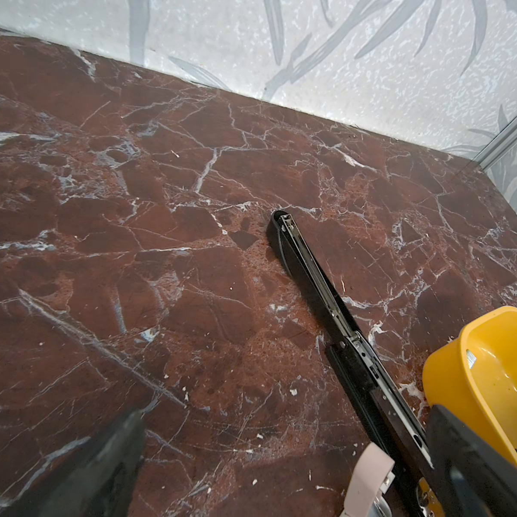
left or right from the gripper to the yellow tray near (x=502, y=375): right
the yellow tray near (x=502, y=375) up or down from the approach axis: down
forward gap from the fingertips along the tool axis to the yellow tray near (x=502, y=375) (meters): 0.185
